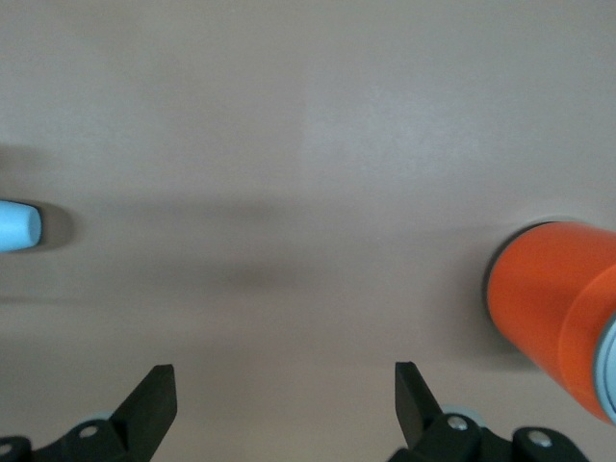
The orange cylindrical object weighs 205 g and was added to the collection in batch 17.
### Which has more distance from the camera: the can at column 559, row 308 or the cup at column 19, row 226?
cup

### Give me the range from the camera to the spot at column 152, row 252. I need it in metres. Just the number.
0.522

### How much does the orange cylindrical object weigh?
205 g

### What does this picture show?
It shows a robot gripper's two black fingers over a plain greyish surface, with a light blue object at the left edge and an orange cylindrical object at the right.

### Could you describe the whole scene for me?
The view looks down at a smooth, greyish-beige surface with soft shadows and a faint sheen. A light blue object with a rounded end pokes in from the left, and an orange cylinder with a pale blue-grey end sits at the right, partly cut off by the edge. Two black gripper fingers reach in from the bottom, spread apart with nothing between them.

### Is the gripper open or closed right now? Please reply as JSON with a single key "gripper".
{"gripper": "open"}

